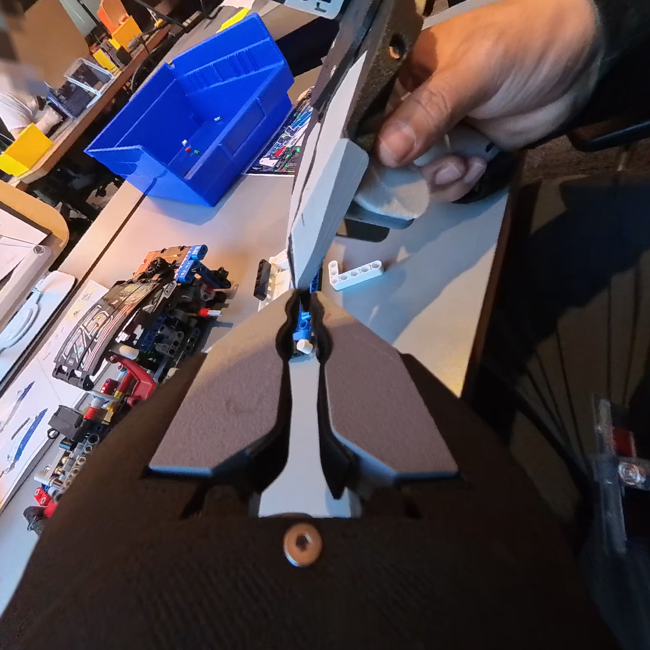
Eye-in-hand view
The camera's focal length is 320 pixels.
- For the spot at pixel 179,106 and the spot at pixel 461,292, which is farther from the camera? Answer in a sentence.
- Of the pair the spot at pixel 179,106 and the spot at pixel 461,292, the one farther out is the spot at pixel 179,106.
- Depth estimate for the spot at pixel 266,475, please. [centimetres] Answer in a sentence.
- The spot at pixel 266,475 has a depth from the camera of 7.3 centimetres.
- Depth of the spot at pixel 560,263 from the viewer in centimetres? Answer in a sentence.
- Along the camera's viewing axis, the spot at pixel 560,263 is 26.6 centimetres out.
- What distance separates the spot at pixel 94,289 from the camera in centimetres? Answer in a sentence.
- The camera is separated from the spot at pixel 94,289 by 44.0 centimetres.
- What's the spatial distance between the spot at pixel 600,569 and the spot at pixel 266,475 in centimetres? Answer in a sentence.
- As the crow flies, the spot at pixel 600,569 to the spot at pixel 266,475 is 20.9 centimetres.
